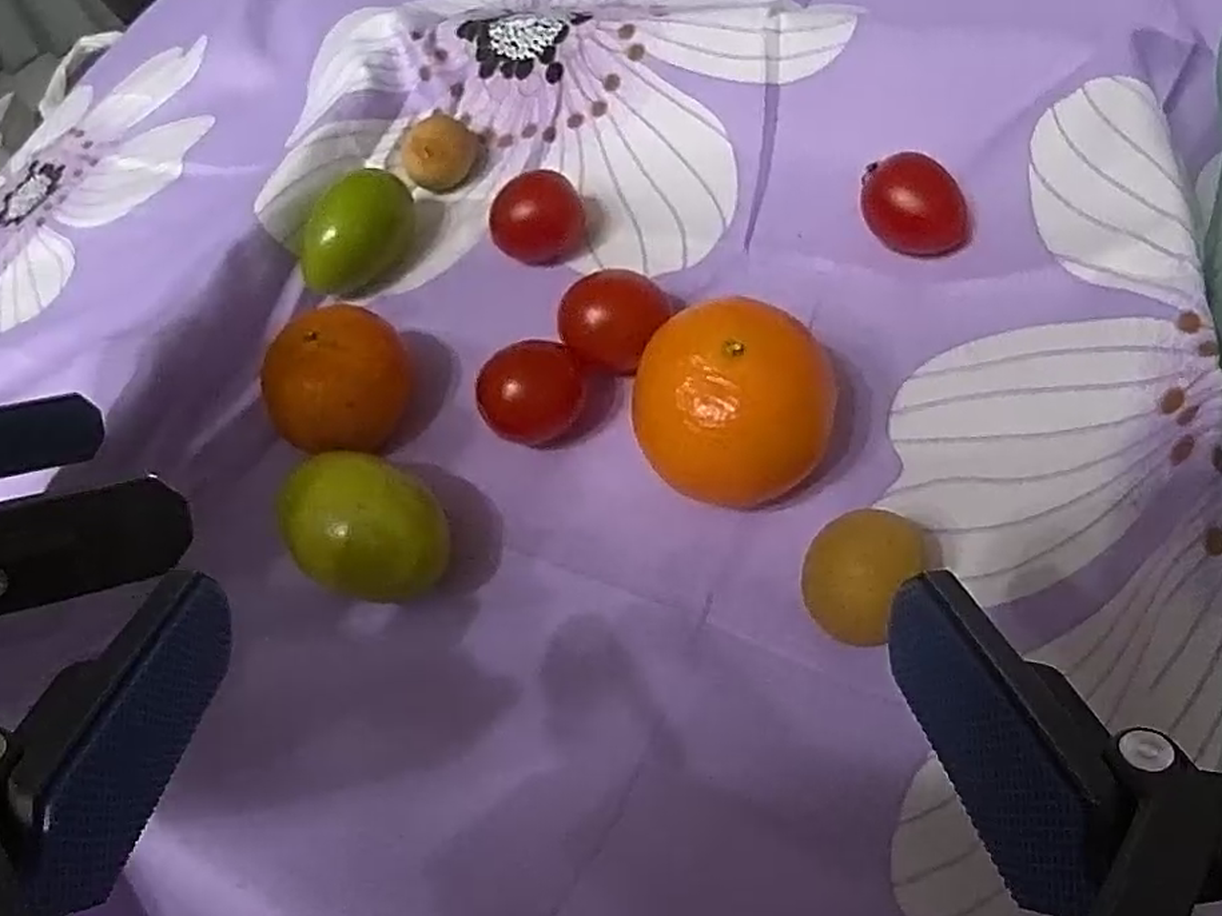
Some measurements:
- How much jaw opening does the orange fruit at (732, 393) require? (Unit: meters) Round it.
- About 0.04 metres.
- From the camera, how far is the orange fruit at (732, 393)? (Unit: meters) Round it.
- About 0.16 metres.
